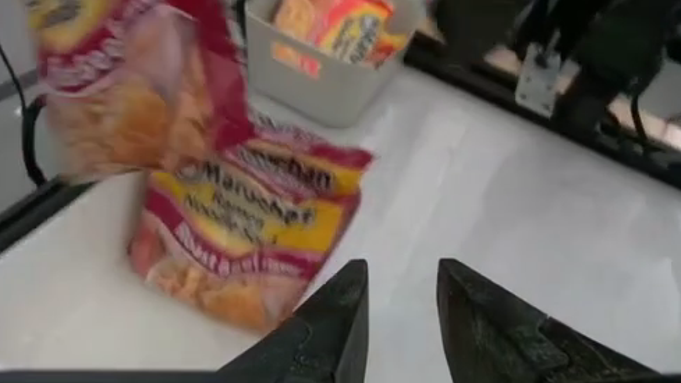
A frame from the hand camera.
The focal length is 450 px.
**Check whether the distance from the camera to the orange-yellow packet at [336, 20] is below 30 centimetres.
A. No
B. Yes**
A.

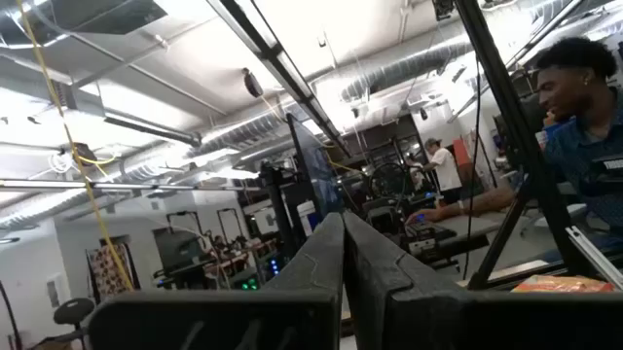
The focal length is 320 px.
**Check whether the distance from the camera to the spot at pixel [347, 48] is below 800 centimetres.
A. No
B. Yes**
B.

